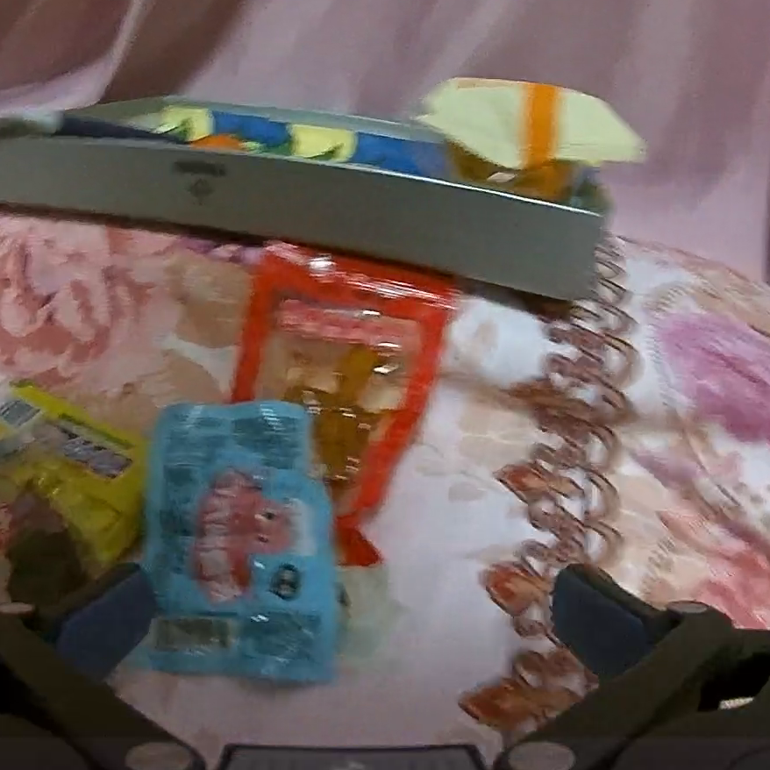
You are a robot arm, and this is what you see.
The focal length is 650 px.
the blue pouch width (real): 6.0 centimeters
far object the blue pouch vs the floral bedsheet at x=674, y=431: the floral bedsheet
